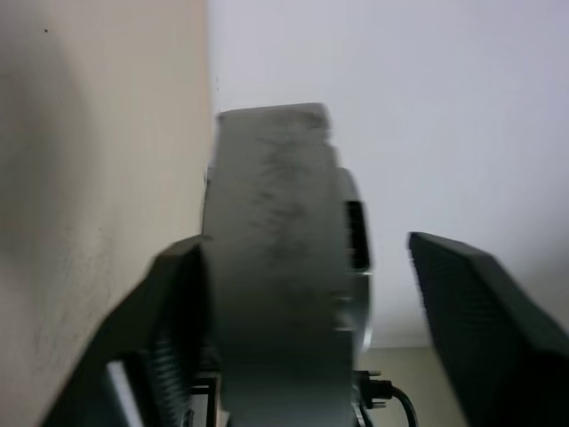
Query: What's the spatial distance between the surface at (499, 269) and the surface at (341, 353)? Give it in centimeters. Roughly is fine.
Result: 4 centimeters.
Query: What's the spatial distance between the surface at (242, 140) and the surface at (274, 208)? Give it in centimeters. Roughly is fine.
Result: 3 centimeters.
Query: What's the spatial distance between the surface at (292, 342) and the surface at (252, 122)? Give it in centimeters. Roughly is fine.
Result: 6 centimeters.
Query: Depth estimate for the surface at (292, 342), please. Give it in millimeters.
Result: 72 millimeters.
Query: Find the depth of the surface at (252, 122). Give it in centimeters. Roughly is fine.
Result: 10 centimeters.
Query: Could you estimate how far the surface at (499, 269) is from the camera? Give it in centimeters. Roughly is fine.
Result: 7 centimeters.
